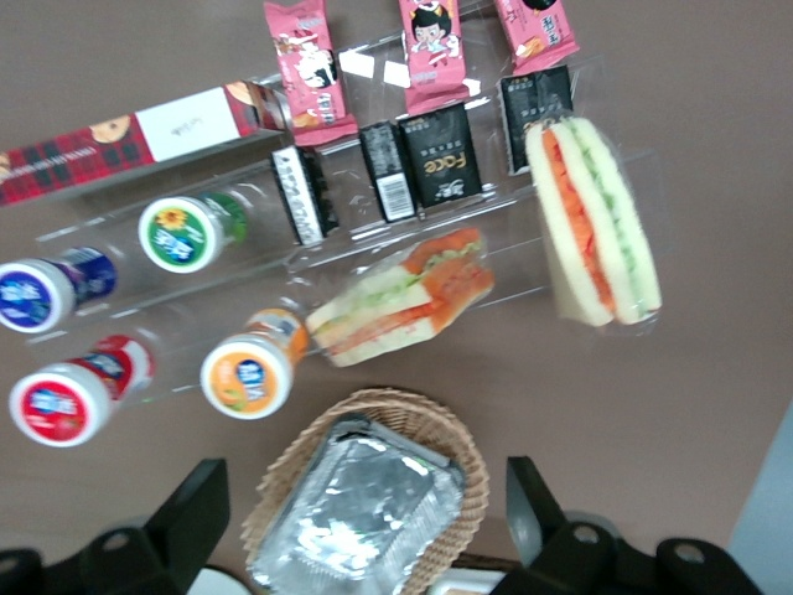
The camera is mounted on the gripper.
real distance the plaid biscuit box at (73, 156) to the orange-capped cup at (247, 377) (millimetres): 249
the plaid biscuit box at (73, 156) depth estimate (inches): 15.1
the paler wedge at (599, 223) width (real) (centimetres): 5.3
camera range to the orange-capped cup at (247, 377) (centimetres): 30.4
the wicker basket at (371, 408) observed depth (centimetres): 50.8
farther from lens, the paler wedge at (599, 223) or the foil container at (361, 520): foil container
